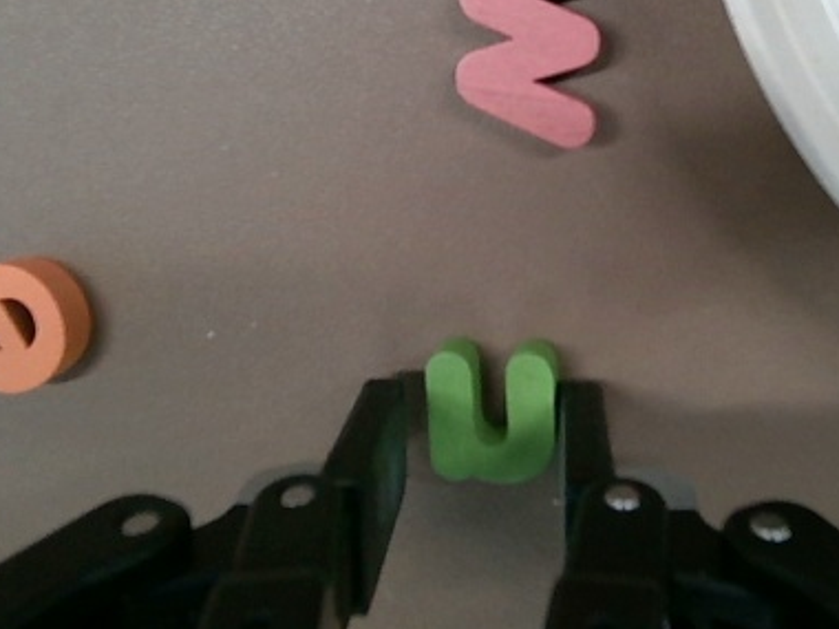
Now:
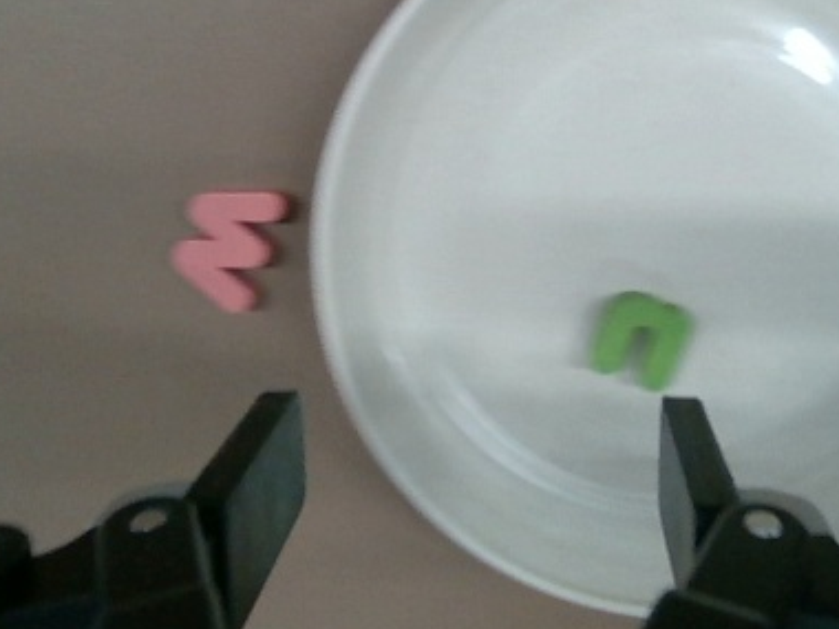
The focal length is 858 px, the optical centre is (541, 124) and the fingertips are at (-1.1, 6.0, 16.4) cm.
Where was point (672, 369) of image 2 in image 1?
out of view
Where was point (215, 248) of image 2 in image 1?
[519, 50]
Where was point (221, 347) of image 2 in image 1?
[564, 218]
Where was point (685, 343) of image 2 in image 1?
out of view
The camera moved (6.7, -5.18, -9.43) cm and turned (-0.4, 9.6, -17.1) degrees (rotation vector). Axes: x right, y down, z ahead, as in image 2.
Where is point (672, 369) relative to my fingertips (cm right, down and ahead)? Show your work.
In image 1: out of view, so can't triangulate
Depth by eye: about 23.6 cm
Right of the camera = (x - centre x) * depth / focal length = (672 - 541) * 23.6 / 858 = 3.6 cm
Down from the camera = (y - centre y) * depth / focal length = (369 - 124) * 23.6 / 858 = 6.7 cm
From the fingertips = (right, down, depth) - fingertips = (3.6, 6.7, 23.6) - (-1.1, 6.0, 16.4) = (4.7, 0.7, 7.2) cm
Between the fingers? no
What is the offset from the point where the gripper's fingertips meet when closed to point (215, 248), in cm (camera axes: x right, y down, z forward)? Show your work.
In image 1: (519, 50)
Lens distortion: small
With the camera's turn undone = (519, 50) rotated by (0.4, -9.6, 17.1) degrees = (400, 18)
Disparity in y = 18 - 248 = -230 px
Pixels from centre = 18 - 124 = -106 px
Depth = (focal length * move down - pixels from centre * move ahead) / disparity = (858 * (-5.18) - (-106) * (-9.43)) / (-230) = (-4444.44 - 999.58) / (-230) = -5444.02 / (-230) = 23.7 cm
Right of the camera = (x - centre x) * depth / focal length = (215 - 541) * 23.7 / 858 = -9.0 cm
Down from the camera = (y - centre y) * depth / focal length = (248 - 124) * 23.7 / 858 = 3.4 cm
From the fingertips = (right, down, depth) - fingertips = (-9.0, 3.4, 23.7) - (-1.1, 6.0, 16.4) = (-7.9, -2.6, 7.3) cm
Between the fingers? no
